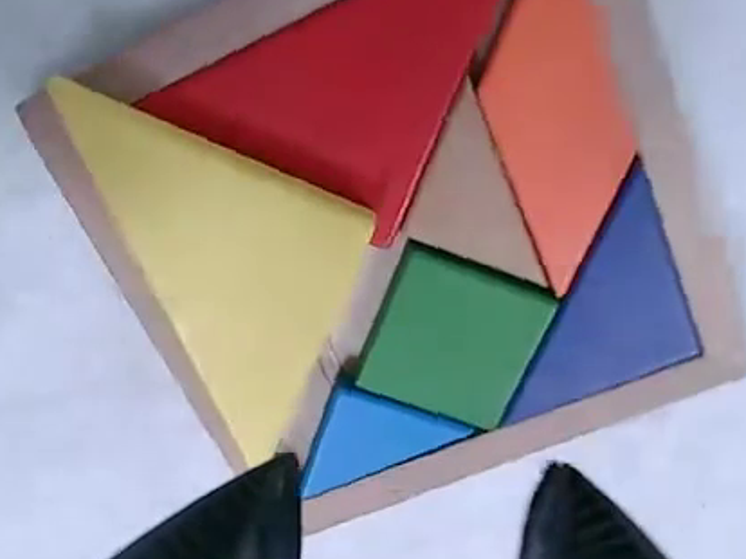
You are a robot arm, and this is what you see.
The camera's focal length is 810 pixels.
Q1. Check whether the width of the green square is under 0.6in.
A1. No.

